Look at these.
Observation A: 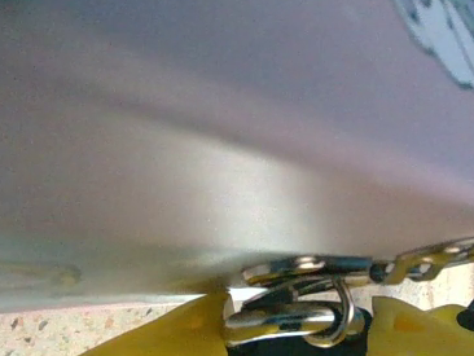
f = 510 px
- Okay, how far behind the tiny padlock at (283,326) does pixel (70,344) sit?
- approximately 7.7 centimeters
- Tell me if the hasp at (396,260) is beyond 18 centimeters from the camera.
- no
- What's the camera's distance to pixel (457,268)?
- approximately 47.5 centimeters
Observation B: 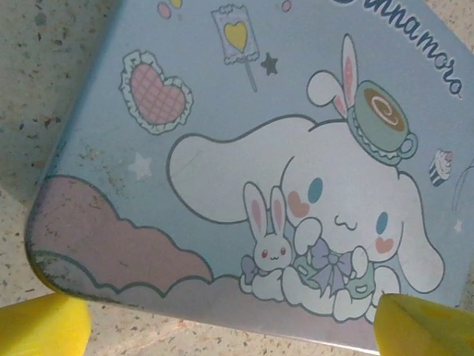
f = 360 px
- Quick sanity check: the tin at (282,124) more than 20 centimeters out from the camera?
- no
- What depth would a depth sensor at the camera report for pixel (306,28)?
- approximately 10.6 centimeters
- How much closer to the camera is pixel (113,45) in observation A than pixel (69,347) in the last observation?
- 5.1 centimeters
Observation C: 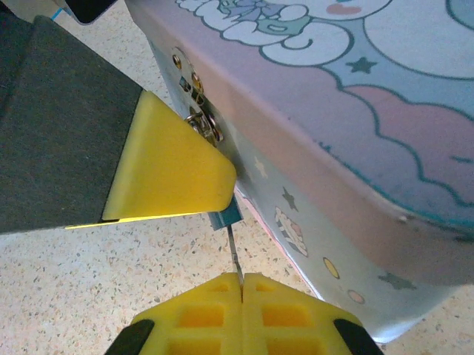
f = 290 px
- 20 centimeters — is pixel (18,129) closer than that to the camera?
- yes
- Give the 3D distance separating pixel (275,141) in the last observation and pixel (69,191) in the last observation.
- approximately 4.9 centimeters
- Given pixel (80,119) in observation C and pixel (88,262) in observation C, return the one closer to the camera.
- pixel (80,119) in observation C
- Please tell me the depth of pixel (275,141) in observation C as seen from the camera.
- approximately 6.5 centimeters
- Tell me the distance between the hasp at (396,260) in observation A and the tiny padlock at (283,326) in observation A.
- approximately 2.3 centimeters
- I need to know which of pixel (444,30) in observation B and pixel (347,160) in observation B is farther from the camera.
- pixel (444,30) in observation B
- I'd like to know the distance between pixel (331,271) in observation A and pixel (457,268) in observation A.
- approximately 44.3 centimeters
